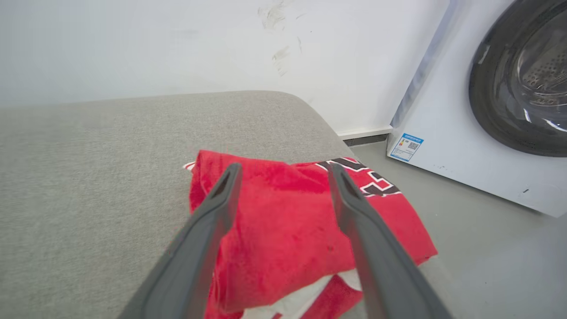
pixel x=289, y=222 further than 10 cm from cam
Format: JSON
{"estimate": true}

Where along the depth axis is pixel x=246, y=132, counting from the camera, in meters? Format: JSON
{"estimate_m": 0.313}

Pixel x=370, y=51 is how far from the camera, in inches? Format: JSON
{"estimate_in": 25.0}

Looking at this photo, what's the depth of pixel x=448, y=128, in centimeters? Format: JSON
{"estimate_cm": 69.2}

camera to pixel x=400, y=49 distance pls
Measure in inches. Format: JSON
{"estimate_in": 26.1}

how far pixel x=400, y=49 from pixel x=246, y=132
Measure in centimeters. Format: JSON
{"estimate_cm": 62.5}

